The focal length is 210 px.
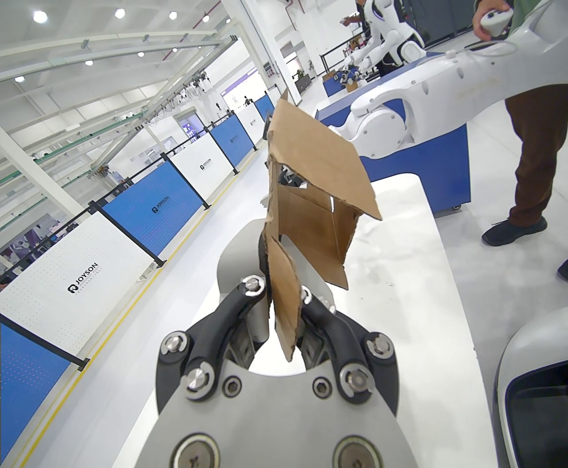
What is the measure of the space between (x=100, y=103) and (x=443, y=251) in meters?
7.13

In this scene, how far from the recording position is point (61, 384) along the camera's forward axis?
1.81 metres

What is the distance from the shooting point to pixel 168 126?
5.83 metres

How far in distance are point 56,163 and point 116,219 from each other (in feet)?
12.20

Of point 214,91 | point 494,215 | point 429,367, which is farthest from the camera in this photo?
point 214,91

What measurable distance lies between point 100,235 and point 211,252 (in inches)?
51.09

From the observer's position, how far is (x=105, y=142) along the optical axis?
5184mm

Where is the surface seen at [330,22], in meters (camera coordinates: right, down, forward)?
(1.415, -5.624, 5.171)

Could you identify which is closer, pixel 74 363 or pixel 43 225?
pixel 74 363

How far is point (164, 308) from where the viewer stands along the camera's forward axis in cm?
204.1

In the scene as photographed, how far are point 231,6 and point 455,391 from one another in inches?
270.01

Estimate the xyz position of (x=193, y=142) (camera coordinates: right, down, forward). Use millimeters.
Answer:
(-1481, -1728, 3770)

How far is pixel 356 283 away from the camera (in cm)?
41.1

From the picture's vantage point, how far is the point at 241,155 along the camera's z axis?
4614mm

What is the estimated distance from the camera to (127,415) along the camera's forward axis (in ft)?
4.18

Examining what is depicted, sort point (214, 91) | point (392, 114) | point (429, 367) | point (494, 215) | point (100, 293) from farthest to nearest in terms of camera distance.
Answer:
point (214, 91) > point (100, 293) > point (494, 215) > point (392, 114) > point (429, 367)

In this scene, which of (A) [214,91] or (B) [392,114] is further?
(A) [214,91]

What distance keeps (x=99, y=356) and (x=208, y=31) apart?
6.80 meters

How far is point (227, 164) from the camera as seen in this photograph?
14.201 ft

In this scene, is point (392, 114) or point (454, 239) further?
point (454, 239)

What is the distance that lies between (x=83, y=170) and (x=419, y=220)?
276.14 inches

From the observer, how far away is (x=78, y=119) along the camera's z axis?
4.49 meters

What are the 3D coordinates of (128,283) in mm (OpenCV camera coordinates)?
(-1782, 545, 2514)
